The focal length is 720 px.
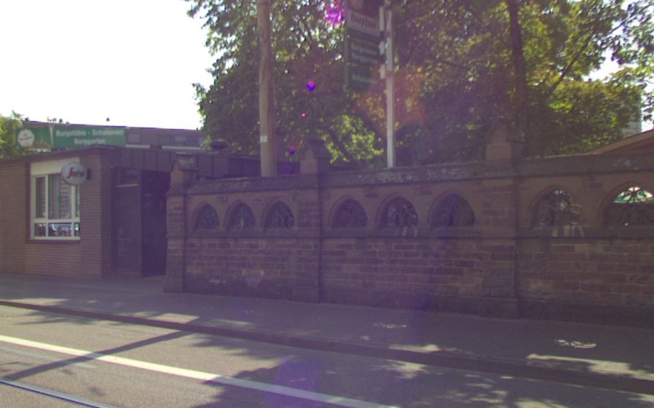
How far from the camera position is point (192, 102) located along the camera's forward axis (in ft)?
106

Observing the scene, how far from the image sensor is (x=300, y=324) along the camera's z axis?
10.5m

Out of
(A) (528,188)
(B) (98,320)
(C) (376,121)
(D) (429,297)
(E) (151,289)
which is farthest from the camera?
(C) (376,121)

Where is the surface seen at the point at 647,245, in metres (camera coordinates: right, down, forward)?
(4.06, 0.52, 9.56)

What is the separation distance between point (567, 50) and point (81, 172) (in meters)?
12.0

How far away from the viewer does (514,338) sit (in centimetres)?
921

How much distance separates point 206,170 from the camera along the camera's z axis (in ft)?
53.1

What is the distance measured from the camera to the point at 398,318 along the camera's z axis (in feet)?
35.6

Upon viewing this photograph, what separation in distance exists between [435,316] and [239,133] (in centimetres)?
1870

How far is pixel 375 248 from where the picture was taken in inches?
468

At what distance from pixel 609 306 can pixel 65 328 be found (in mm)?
7829

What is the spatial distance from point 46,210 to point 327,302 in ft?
37.2

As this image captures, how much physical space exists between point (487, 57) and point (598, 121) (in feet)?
8.91

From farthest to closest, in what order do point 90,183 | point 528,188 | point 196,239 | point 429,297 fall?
point 90,183, point 196,239, point 429,297, point 528,188

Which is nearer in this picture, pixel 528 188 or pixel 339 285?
pixel 528 188

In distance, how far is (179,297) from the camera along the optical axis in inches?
557

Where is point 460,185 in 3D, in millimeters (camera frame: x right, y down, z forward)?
(1996, -270, 11089)

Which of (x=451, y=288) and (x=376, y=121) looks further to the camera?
(x=376, y=121)

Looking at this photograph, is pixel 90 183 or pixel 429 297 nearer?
pixel 429 297

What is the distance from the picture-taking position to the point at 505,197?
419 inches

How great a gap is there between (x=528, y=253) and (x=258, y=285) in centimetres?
519

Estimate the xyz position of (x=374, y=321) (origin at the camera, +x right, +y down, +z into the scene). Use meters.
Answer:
(0.68, 1.68, 10.61)

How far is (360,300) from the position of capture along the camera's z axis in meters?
12.0
